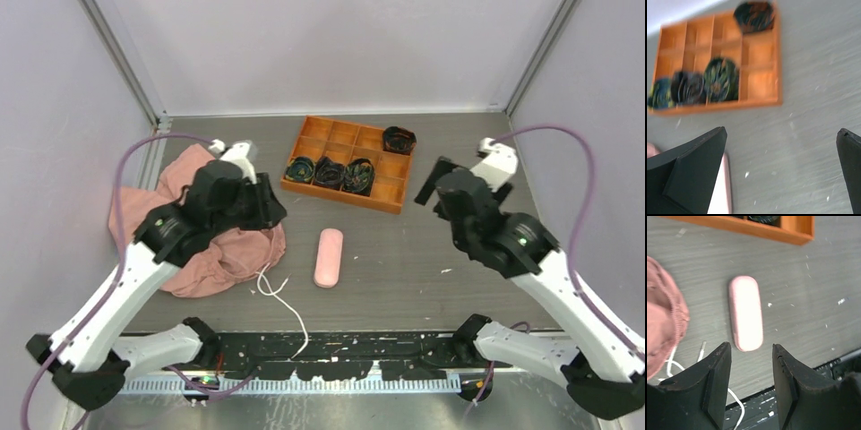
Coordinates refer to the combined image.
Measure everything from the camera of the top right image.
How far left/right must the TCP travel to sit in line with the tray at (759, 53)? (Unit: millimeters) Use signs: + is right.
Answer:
-58
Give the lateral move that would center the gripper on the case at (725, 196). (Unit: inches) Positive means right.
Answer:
-4.9
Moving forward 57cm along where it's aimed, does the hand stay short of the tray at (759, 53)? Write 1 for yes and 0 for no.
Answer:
0
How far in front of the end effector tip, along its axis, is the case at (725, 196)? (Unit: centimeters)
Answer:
4.1
